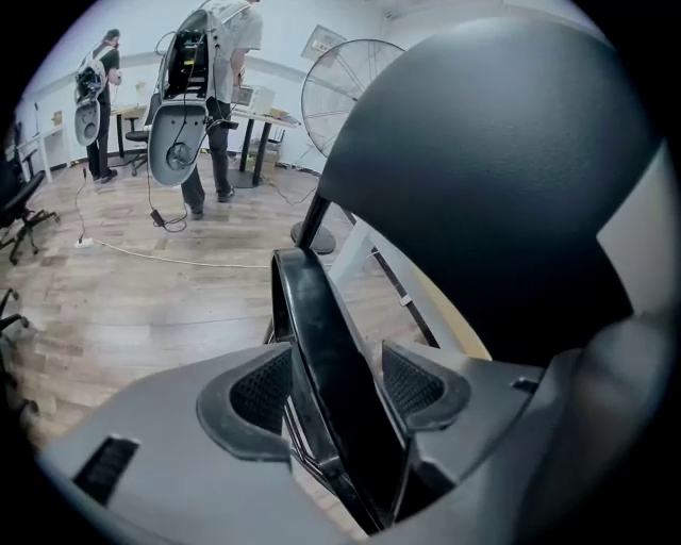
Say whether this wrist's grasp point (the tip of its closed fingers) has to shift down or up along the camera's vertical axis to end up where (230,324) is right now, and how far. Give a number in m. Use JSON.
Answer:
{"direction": "down", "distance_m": 0.230}

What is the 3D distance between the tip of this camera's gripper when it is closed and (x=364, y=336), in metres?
0.98

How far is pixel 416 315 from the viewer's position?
4.222 ft

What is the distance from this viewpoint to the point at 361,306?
3.800ft

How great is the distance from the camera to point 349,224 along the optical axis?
1961mm

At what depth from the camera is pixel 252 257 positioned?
1.02 m

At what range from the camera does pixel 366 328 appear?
1044 mm

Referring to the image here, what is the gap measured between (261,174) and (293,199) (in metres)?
0.74

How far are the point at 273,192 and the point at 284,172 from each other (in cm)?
81.5

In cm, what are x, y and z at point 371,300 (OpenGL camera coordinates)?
(26.2, -25.8, -123.8)

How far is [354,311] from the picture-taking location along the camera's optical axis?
1098mm

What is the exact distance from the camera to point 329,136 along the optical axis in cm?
78.2

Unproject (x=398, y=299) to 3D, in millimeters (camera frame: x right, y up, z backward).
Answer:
(543, -288, -1393)

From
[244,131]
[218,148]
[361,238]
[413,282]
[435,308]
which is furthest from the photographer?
[244,131]

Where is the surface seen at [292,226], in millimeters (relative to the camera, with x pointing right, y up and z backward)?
(-430, 387, -1426)

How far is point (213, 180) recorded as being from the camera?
4.545ft

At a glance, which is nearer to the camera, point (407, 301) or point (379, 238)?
point (379, 238)

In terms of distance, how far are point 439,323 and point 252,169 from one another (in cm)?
260.3

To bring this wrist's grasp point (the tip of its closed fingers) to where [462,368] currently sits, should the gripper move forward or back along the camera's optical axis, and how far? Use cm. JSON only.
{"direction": "back", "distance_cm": 4.8}

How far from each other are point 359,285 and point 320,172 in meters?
2.40

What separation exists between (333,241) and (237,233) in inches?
32.35

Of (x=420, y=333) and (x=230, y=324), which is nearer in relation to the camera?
(x=230, y=324)

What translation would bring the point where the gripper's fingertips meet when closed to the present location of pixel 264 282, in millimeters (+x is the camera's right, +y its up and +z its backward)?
(-467, -37, -830)

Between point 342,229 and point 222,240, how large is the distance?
3.953 feet

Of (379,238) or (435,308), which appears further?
(379,238)

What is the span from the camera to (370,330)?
104.6cm

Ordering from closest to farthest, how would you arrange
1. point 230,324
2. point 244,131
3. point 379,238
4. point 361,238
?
point 379,238, point 361,238, point 230,324, point 244,131
